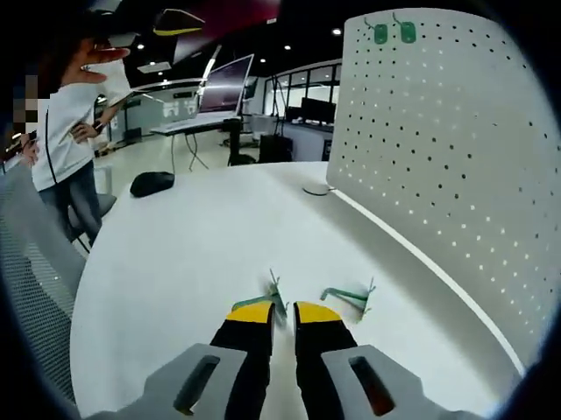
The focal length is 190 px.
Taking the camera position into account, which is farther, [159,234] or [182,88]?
[182,88]

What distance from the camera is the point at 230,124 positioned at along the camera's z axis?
1.742 feet

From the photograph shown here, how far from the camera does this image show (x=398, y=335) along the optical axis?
0.11m

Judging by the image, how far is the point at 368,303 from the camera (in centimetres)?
14.7

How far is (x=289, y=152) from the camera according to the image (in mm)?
2337

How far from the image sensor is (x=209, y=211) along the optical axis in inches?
10.15

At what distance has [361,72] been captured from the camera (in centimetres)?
21.4

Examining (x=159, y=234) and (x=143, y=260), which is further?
(x=159, y=234)

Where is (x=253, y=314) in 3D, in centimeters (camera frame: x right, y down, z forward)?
(-1.5, 5.1, 8.5)

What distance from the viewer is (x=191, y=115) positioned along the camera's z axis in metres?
4.81

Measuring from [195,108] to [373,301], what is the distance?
6535mm

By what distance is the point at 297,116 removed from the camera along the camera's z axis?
2.46 m

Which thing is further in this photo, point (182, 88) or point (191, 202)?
point (182, 88)

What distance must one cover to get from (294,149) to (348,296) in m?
2.36

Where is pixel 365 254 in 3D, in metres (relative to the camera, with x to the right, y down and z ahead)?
(0.099, 0.046, 0.207)

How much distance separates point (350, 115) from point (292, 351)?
0.34 meters

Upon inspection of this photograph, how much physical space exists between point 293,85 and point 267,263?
6005mm
